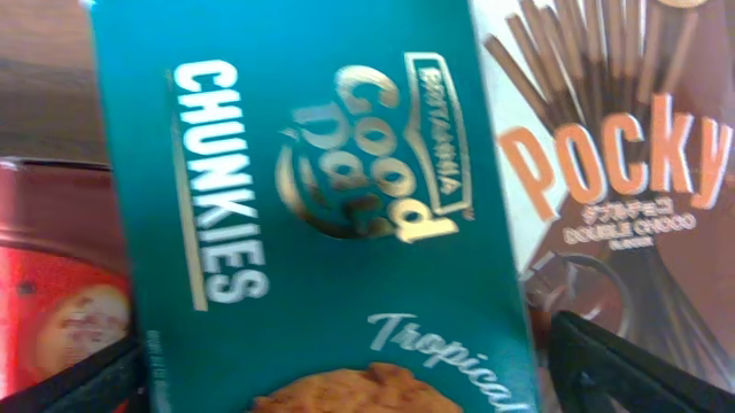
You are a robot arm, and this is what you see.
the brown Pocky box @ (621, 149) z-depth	3.9 in.
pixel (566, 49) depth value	3.9 in.
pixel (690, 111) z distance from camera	4.0 in.
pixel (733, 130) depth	4.0 in.
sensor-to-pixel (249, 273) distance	2.9 in.
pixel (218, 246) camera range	2.8 in.
